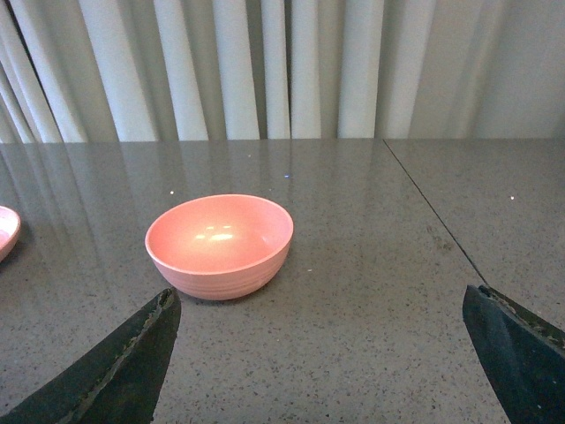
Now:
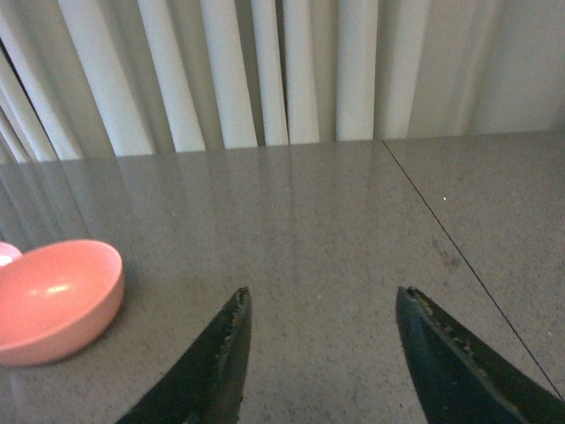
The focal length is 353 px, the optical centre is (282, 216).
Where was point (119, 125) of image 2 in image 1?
[125, 111]
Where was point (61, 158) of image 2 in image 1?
[65, 141]
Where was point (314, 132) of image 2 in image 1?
[316, 128]
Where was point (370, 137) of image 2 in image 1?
[371, 135]
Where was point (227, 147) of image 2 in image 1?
[229, 138]
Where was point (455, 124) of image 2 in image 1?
[455, 128]
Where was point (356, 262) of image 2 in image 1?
[349, 242]
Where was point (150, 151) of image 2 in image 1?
[154, 138]
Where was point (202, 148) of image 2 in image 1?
[205, 138]
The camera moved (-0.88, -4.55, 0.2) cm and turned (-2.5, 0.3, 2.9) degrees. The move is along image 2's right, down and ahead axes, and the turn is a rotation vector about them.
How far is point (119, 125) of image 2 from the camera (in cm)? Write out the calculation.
In image 1: (125, 111)
Lens distortion: small
Without the rotation = (125, 111) rotated by (2.5, -0.3, -2.9) degrees = (115, 102)
Disparity in y = 102 - 125 = -23 px
Pixels from centre = 102 - 216 = -114 px
Depth = (focal length × move down - pixels from centre × move ahead) / disparity = (353 × (-4.55) - (-114) × 0.2) / (-23) = (-1606.15 - (-22.8)) / (-23) = -1583.35 / (-23) = 68.8 cm
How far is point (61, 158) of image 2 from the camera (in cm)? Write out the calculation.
In image 1: (65, 141)
Lens distortion: small
Without the rotation = (65, 141) rotated by (2.5, -0.3, -2.9) degrees = (56, 136)
Disparity in y = 136 - 158 = -22 px
Pixels from centre = 136 - 216 = -80 px
Depth = (focal length × move down - pixels from centre × move ahead) / disparity = (353 × (-4.55) - (-80) × 0.2) / (-22) = (-1606.15 - (-16)) / (-22) = -1590.15 / (-22) = 72.3 cm
